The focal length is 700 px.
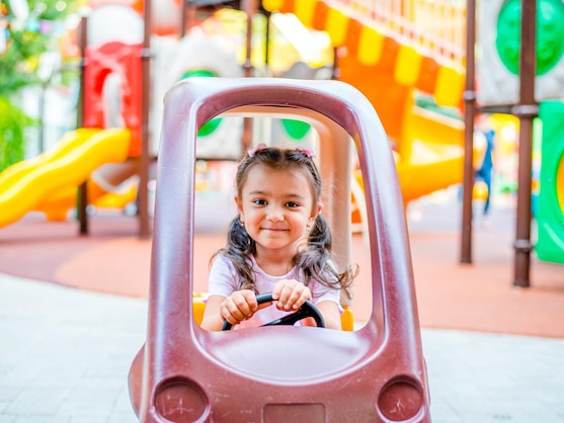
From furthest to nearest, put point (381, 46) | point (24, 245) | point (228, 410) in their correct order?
point (381, 46)
point (24, 245)
point (228, 410)

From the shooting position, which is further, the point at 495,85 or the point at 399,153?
the point at 399,153

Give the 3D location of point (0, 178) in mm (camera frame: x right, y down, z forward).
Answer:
(-3253, -380, 8079)

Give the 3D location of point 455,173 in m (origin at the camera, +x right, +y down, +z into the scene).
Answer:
(2.34, -0.51, 9.58)

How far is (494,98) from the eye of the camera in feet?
18.6

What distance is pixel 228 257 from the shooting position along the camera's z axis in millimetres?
2093

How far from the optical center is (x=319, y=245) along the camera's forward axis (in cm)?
223

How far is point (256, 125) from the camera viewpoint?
8.83 metres

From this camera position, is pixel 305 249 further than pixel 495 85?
No

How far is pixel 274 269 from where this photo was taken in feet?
7.05

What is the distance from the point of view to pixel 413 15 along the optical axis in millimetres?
9246

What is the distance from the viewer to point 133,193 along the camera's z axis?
12879 millimetres

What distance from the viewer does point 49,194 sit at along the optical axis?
805cm

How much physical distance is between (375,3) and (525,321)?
19.9 feet

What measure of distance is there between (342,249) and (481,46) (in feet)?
13.5

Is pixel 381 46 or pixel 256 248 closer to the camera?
pixel 256 248

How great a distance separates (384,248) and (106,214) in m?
11.6

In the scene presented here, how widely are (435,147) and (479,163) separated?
3.67 ft

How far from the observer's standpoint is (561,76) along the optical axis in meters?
5.04

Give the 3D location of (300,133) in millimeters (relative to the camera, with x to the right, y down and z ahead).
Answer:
(249, -1074, 9647)

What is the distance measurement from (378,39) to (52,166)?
4.22 metres

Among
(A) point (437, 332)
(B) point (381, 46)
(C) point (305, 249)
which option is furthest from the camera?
(B) point (381, 46)

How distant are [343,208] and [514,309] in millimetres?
2408
